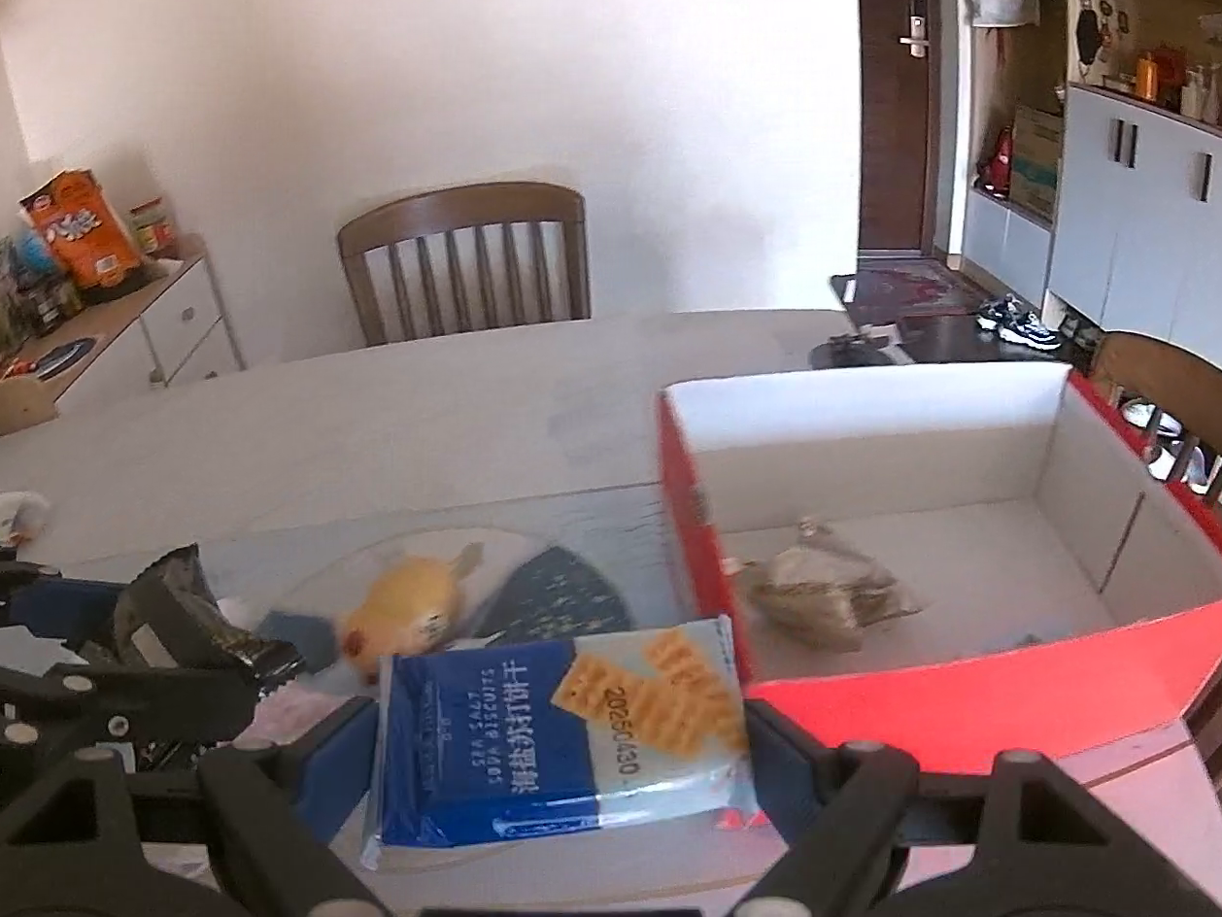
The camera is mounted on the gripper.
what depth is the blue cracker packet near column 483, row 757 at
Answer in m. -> 0.125 m
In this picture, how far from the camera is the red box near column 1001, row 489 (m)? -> 0.430 m
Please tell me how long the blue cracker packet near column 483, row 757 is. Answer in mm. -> 67 mm
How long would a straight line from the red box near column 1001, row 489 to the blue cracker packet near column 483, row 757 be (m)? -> 0.444 m
